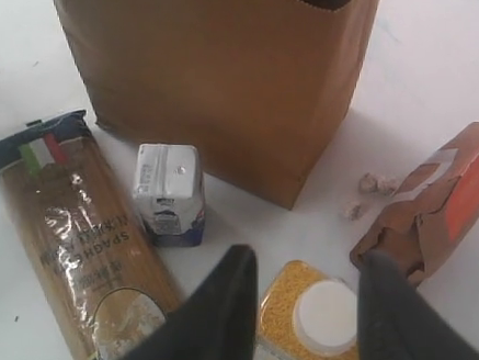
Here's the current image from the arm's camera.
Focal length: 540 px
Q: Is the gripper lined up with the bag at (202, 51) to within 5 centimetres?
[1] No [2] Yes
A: 1
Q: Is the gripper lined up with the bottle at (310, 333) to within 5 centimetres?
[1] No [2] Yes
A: 1
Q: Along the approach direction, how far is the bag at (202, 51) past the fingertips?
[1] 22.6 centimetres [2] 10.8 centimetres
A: 1
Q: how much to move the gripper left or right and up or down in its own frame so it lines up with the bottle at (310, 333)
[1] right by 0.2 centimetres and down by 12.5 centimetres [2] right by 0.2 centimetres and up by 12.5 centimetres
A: 1
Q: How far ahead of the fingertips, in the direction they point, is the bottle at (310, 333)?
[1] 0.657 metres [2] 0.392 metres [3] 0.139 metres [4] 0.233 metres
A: 3
